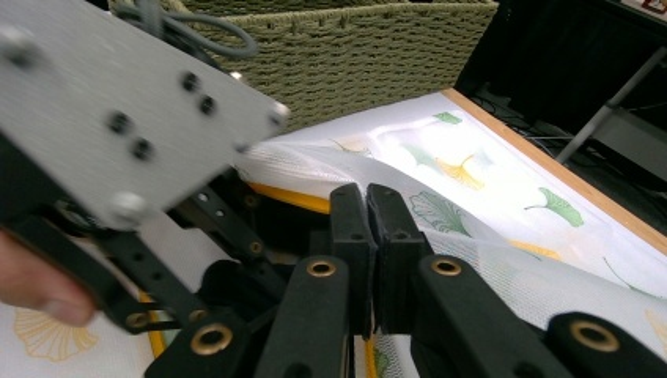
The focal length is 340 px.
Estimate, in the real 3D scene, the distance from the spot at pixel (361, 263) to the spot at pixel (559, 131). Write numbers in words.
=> Two hundred eleven centimetres.
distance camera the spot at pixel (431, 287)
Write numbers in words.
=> Eight centimetres.
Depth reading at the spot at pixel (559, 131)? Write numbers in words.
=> One hundred eighty-one centimetres.
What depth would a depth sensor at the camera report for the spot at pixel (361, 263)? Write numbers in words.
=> Ten centimetres.
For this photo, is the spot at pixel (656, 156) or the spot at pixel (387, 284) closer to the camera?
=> The spot at pixel (387, 284).
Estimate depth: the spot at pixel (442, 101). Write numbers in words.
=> Forty-six centimetres.
